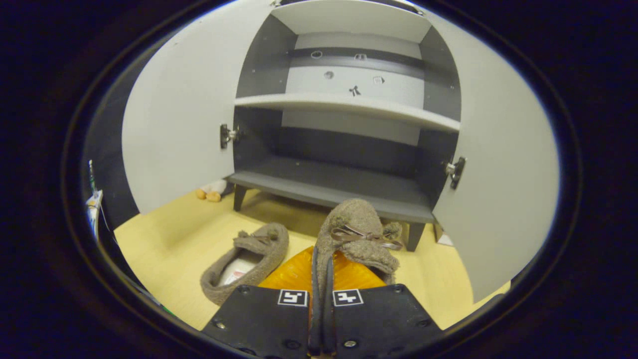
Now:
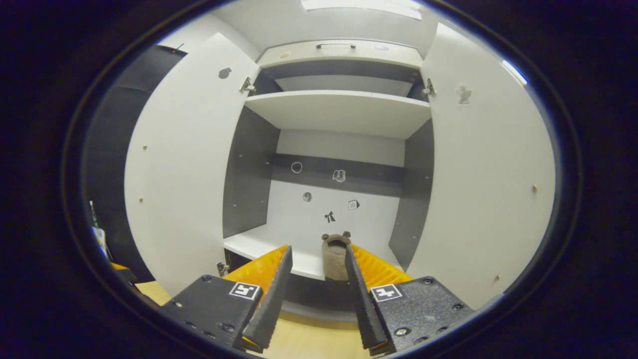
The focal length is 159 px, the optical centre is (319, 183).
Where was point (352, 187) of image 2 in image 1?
[375, 67]
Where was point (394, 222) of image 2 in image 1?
[421, 103]
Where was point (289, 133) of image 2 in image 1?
[306, 36]
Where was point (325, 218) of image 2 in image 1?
[350, 91]
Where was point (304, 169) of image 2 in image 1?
[324, 55]
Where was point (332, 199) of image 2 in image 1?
[356, 76]
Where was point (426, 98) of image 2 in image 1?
out of view
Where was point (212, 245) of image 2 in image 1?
[224, 99]
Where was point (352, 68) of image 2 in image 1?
out of view
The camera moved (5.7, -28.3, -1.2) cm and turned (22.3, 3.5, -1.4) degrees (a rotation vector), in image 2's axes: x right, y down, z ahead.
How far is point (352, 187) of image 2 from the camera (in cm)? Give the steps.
Same point in image 1: (375, 67)
Lens distortion: too large to triangulate
Depth ≈ 54.4 cm
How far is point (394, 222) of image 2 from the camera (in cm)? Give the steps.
Same point in image 1: (421, 103)
Lens distortion: too large to triangulate
Depth ≈ 50.6 cm
